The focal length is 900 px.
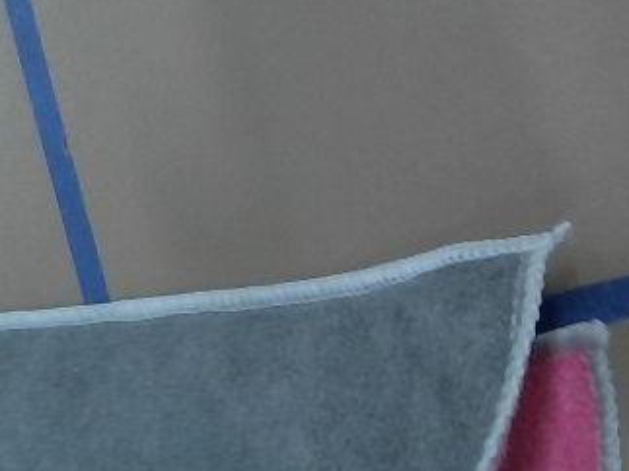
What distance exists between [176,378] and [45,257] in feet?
0.243

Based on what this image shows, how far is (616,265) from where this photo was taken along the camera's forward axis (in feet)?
0.735

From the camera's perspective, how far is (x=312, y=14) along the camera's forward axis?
25.9 cm

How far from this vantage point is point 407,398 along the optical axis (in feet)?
0.771

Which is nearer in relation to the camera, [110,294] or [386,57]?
[386,57]

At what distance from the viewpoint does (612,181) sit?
0.223 meters

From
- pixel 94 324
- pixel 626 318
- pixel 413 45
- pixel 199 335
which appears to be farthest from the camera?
pixel 94 324

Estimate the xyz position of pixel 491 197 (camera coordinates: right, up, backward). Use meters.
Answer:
(0.047, 0.010, -0.238)

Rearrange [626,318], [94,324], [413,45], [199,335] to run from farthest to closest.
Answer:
[94,324] > [199,335] > [413,45] > [626,318]

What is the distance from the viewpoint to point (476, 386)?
22.8cm

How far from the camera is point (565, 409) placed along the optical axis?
22.6 centimetres

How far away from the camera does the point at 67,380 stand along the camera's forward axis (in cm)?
29.4

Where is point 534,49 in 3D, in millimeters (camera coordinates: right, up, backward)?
(57, 48, -230)

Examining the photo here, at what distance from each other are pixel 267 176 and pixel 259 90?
26 millimetres

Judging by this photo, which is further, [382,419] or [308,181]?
[308,181]

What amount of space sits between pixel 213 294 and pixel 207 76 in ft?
0.221

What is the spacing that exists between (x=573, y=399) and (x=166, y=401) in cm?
12.0

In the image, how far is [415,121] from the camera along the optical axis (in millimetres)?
246

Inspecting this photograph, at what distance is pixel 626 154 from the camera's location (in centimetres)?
22.1

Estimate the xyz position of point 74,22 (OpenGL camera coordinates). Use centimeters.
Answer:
(-7.9, 7.0, -30.0)

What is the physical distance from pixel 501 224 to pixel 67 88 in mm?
154

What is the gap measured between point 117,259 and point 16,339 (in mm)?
49
